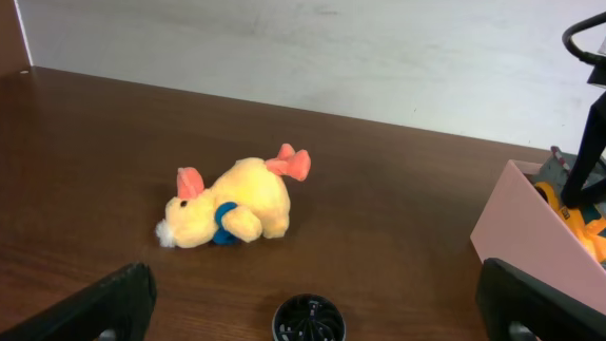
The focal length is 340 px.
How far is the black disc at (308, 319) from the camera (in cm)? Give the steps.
Physical span ≈ 5.0 cm
Edge pixels: (273, 319), (343, 319)
Span in pixels = 343 - 273 = 70 px
Distance = focal length · physical span / span in pixels = 340 · 5.0 / 70 = 24.3 cm
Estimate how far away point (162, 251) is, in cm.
30.3
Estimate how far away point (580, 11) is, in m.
0.508
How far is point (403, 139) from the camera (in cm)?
57.3
